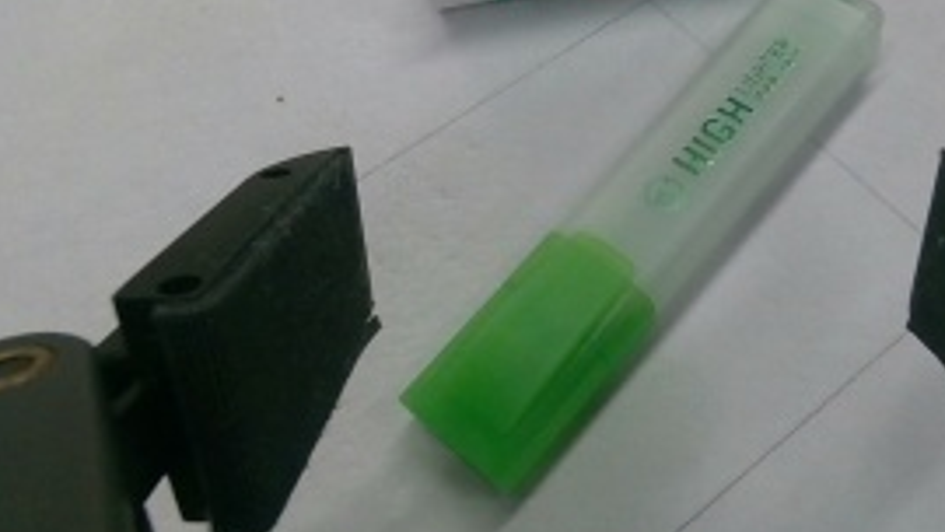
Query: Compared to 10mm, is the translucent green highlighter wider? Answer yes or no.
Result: yes
